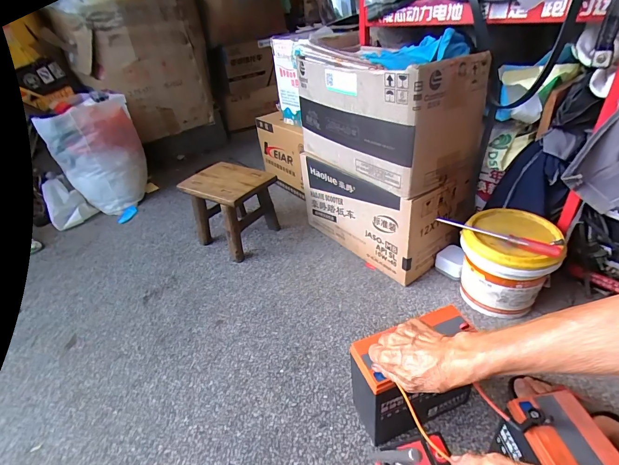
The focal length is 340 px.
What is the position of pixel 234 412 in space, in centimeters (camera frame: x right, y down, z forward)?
(-13.5, 32.5, 60.7)

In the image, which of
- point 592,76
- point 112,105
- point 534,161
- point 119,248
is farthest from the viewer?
point 112,105

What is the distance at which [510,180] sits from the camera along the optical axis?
0.745m

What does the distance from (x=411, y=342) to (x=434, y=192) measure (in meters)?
0.414

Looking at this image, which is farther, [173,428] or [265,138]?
[265,138]

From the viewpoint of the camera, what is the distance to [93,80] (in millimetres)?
1416

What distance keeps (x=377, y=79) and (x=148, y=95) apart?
127.1 cm

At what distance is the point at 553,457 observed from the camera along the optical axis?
1.183 feet

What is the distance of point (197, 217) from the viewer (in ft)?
3.320

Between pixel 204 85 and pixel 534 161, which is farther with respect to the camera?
pixel 204 85

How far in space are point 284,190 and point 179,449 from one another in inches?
36.09

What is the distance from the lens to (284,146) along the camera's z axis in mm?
1212

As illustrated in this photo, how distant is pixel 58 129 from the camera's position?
3.915 feet

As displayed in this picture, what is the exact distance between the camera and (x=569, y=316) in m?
0.299

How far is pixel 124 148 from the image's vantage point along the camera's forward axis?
4.312ft

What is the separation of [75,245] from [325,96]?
1011 mm

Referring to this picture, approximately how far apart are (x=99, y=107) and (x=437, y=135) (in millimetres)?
1193

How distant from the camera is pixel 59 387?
0.695 m

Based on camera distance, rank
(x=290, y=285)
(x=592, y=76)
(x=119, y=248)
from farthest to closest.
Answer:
(x=119, y=248), (x=290, y=285), (x=592, y=76)

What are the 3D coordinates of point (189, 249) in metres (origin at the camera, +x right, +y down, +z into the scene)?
(-0.376, 0.053, 1.056)

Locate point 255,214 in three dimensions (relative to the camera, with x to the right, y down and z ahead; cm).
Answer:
(-16.4, -5.4, 102.0)

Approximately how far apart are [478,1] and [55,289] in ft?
4.153

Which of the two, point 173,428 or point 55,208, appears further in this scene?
point 55,208
